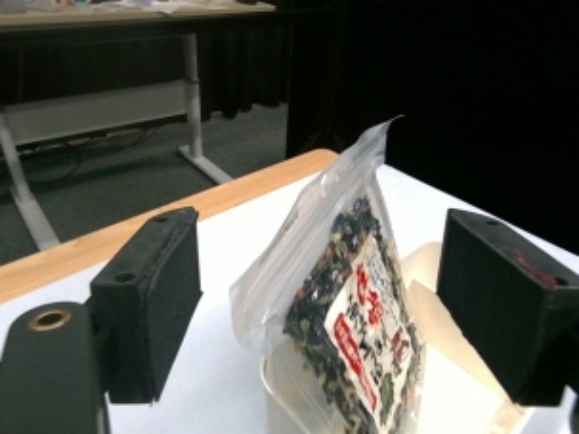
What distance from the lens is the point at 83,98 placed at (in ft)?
5.167

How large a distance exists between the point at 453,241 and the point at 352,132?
1.631 m

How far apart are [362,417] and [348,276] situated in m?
0.085

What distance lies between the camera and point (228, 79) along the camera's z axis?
2.375 m

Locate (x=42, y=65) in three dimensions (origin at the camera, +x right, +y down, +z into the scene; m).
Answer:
(-1.027, -0.629, 1.696)

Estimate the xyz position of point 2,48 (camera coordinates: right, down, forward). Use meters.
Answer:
(-0.631, -0.370, 0.894)

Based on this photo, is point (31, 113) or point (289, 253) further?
point (31, 113)

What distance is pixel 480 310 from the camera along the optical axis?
3.49 inches

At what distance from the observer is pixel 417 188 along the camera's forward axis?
658 millimetres

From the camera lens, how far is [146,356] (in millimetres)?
70

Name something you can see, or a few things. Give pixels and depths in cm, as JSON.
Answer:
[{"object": "tray", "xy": [450, 369], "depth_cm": 38.6}, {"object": "bag", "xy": [343, 274], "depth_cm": 25.6}]

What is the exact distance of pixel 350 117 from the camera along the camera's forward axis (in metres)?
1.652

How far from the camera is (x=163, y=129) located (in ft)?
7.504

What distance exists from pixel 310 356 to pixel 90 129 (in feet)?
5.565

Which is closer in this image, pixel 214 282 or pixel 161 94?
pixel 214 282

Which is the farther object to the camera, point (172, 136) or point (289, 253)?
point (172, 136)

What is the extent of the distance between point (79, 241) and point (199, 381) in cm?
26.5

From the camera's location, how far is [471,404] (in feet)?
1.183
